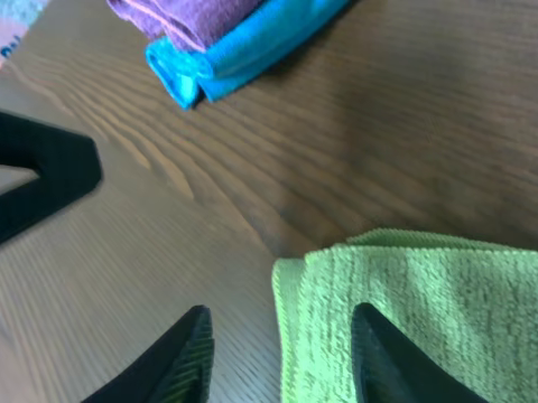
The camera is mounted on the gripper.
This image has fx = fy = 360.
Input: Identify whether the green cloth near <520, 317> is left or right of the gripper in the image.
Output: Right.
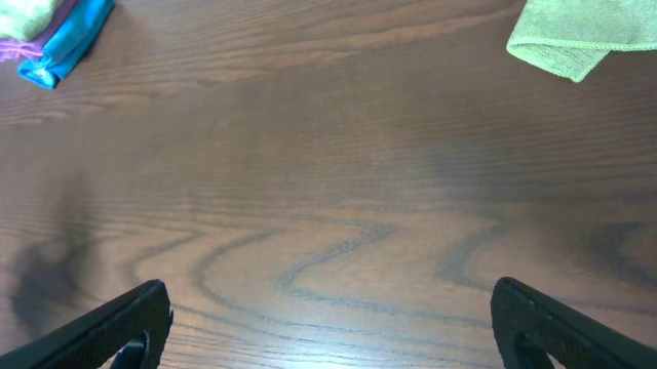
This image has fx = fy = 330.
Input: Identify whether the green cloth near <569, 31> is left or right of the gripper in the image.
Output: Right.
